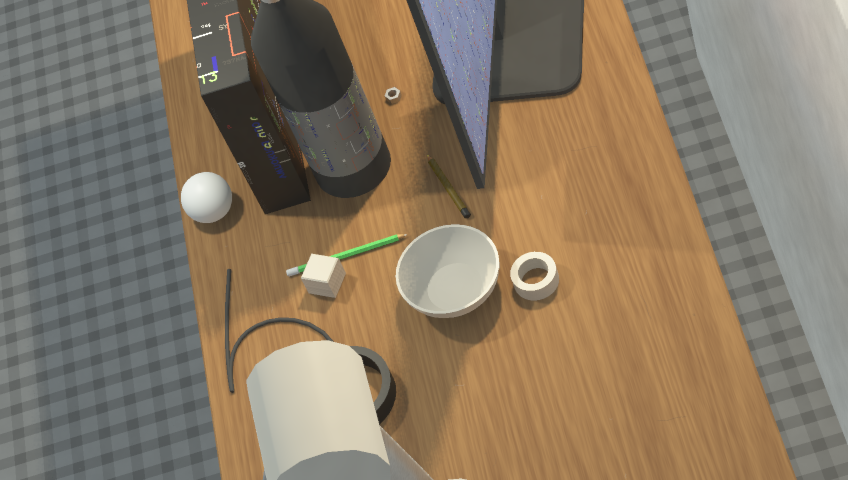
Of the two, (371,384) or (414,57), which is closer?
(371,384)

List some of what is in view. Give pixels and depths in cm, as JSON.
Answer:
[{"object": "ball", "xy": [206, 197], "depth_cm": 208.3}]

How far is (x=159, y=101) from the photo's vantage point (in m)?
3.346

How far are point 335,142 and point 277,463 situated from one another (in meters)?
0.714

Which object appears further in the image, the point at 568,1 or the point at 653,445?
the point at 568,1

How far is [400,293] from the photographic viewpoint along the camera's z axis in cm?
196.2

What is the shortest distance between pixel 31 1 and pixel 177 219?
0.652 meters

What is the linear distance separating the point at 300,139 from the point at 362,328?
8.45 inches

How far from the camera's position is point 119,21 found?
11.426 ft

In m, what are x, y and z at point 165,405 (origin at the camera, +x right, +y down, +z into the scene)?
(-0.405, 0.259, 2.976)

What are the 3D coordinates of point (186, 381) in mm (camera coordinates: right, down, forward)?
(-374, 223, 2993)

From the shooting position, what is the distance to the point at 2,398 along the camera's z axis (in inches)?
120.52

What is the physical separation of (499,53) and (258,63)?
292 millimetres

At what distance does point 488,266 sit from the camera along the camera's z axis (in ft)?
6.513

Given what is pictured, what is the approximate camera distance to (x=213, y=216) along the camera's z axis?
2096 millimetres

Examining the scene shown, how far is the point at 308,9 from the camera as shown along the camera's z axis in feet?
6.257

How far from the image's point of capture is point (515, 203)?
6.693 ft
